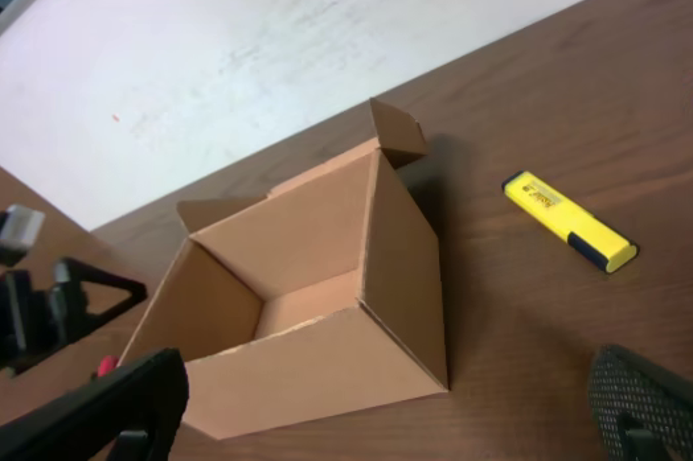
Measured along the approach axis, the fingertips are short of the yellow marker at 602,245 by 0.15 m.
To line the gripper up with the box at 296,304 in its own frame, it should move 0.08 m to the left and 0.16 m down.
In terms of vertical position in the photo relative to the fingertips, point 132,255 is further up.
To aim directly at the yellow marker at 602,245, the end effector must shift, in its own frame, down.
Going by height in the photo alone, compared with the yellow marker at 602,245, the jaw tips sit lower.
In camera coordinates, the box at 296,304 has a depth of 0.39 m.
